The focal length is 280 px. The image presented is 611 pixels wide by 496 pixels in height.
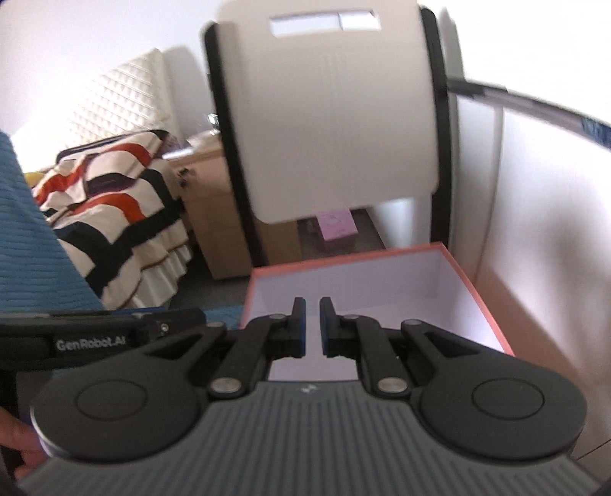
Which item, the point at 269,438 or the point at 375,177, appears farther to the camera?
the point at 375,177

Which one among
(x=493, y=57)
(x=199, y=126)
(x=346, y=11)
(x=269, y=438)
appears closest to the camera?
(x=269, y=438)

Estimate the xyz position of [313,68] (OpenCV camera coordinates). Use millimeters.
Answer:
(3, -229, 335)

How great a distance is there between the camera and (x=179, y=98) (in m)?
1.14

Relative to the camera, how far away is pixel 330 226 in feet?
4.21

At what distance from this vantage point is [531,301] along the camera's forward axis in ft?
0.91

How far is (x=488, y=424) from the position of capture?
38mm

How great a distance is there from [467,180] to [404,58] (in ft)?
0.69

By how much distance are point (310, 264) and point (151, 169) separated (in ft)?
2.83

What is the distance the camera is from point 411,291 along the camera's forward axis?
47.0cm

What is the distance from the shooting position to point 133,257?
717mm

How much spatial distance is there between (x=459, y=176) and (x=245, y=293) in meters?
0.98

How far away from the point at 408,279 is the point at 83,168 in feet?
3.91

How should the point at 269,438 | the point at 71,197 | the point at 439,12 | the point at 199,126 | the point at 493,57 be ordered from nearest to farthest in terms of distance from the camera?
the point at 269,438 < the point at 493,57 < the point at 439,12 < the point at 71,197 < the point at 199,126

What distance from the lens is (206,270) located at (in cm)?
127.2

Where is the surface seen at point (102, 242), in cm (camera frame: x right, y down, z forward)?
(-55.2, 1.4, 59.6)

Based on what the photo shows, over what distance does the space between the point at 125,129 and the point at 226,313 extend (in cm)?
112.6

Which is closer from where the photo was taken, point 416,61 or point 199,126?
point 416,61

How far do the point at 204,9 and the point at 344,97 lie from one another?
119.6 centimetres

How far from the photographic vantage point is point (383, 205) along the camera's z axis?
109.7 centimetres

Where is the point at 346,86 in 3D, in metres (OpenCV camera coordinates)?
(0.049, -0.210, 0.351)

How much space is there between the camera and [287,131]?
371mm

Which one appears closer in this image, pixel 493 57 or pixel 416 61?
pixel 493 57
